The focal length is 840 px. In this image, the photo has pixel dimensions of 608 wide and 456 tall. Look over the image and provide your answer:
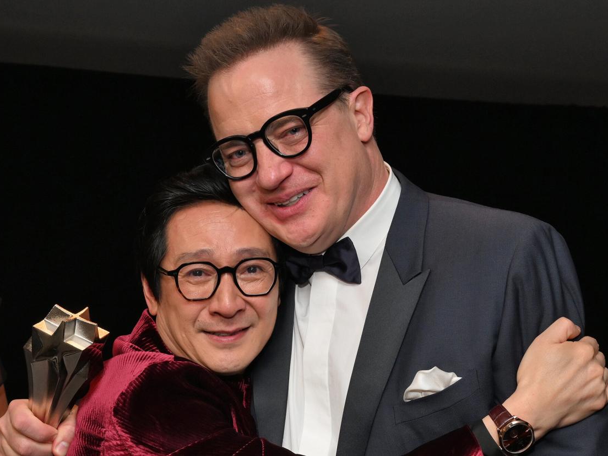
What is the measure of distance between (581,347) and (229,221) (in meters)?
0.97

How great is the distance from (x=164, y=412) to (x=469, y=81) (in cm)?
258

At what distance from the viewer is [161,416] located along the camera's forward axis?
6.78 feet

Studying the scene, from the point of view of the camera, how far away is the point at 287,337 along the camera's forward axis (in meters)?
2.41

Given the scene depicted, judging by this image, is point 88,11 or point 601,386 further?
point 88,11

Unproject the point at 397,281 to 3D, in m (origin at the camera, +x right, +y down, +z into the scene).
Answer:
(0.24, 0.14, 2.18)

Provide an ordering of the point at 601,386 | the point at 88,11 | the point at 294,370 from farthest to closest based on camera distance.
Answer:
1. the point at 88,11
2. the point at 294,370
3. the point at 601,386

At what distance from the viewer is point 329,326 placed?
7.59 ft

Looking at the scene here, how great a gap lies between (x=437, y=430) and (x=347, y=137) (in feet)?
2.58

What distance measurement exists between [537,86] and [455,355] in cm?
237

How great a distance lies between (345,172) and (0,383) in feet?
4.78

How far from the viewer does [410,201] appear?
2292 mm

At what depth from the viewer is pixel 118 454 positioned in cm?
205

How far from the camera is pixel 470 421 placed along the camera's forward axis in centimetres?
207

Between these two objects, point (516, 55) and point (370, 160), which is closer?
point (370, 160)

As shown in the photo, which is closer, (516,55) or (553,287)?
(553,287)

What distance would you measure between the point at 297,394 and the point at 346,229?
1.57ft

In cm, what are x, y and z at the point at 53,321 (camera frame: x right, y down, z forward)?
(-61, 23, 204)

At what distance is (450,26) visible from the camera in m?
3.70

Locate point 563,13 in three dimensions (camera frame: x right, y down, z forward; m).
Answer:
(1.09, -0.91, 3.56)

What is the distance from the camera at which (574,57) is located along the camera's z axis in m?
3.88

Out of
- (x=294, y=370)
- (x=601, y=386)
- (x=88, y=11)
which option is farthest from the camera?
(x=88, y=11)

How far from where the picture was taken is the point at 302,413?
2309mm
